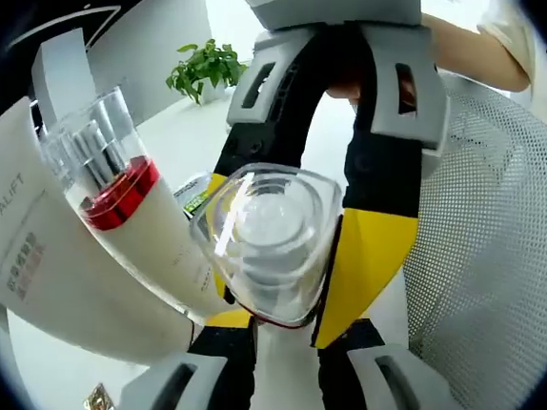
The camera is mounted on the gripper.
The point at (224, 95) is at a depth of 868 millimetres.
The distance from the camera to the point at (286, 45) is 71 millimetres.
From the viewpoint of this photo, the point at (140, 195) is 71 millimetres away.
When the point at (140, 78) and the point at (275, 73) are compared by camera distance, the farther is the point at (140, 78).
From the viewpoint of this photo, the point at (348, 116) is 408 millimetres away.
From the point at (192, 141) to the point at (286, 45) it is 436 millimetres.
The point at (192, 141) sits 449 millimetres from the camera.
